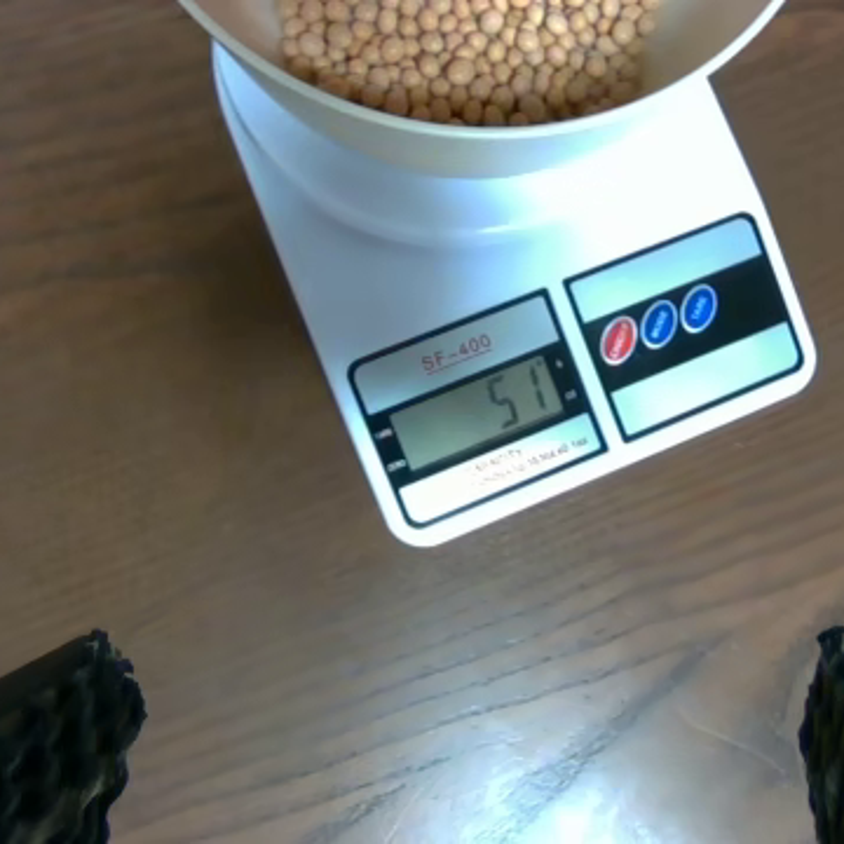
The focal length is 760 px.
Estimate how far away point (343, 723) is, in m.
0.25
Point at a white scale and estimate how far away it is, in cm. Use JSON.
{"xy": [552, 312], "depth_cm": 24.3}
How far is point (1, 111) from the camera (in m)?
0.26
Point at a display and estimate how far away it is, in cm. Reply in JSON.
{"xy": [505, 402], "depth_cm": 24.1}
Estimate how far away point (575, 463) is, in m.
0.24
